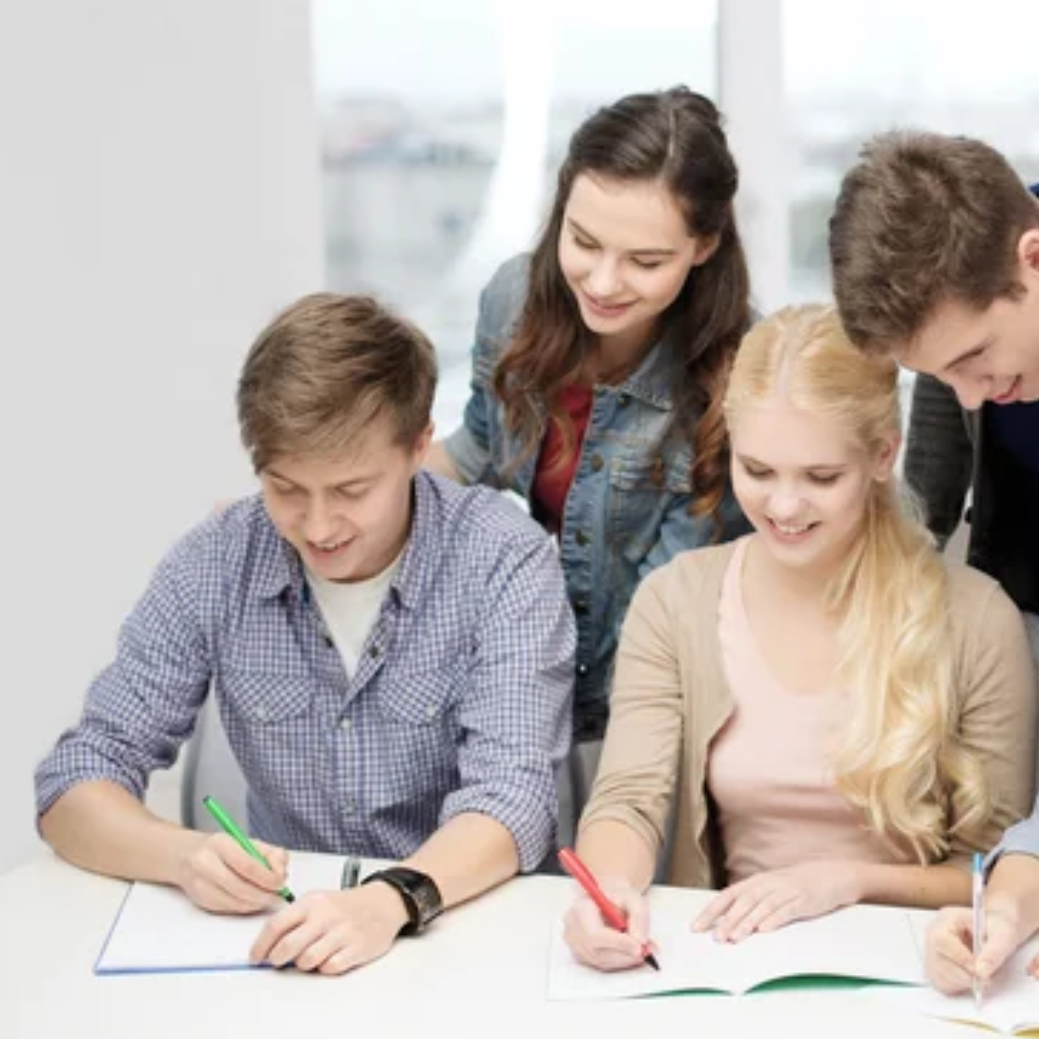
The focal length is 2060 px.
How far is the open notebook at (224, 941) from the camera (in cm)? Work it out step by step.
Endpoints: (112, 919), (388, 866)
Real size ≈ 22.9 cm
Size in pixels = √((388 - 112)² + (919 - 866)²) = 281 px
Distance from the camera = focal length · real size / size in pixels = 2060 · 22.9 / 281 = 167.9 cm
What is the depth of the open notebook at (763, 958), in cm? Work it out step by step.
Endpoints: (548, 949), (925, 932)
Real size ≈ 29.4 cm
Size in pixels = √((925 - 548)² + (949 - 932)²) = 377 px
Distance from the camera = focal length · real size / size in pixels = 2060 · 29.4 / 377 = 160.6 cm
